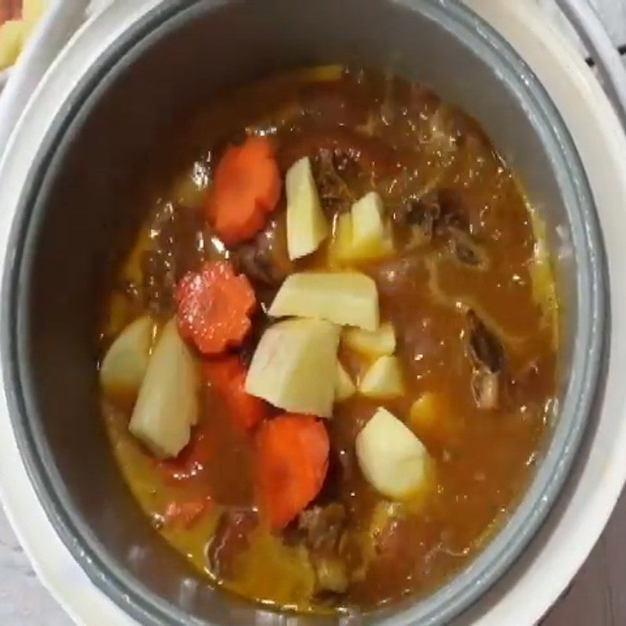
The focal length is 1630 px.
viewer distance to the carrot slice seen at column 289, row 465 (inches): 22.2
true length of the carrot slice seen at column 289, row 465 (inches): 1.6
the carrot slice seen at column 289, row 465 width (inches): 1.0
